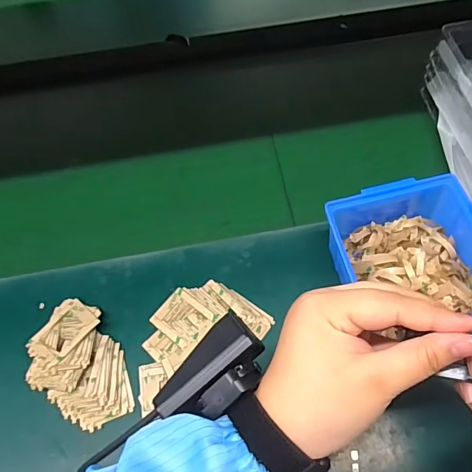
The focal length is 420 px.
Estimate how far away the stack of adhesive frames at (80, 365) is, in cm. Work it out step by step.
Endpoints: (54, 307), (118, 418)
Actual span ≈ 10.8 cm
Span in pixels = sqrt((118 - 54)^2 + (418 - 307)^2) = 128 px
Depth = focal length * actual span / span in pixels = 420 * 10.8 / 128 = 35.4 cm
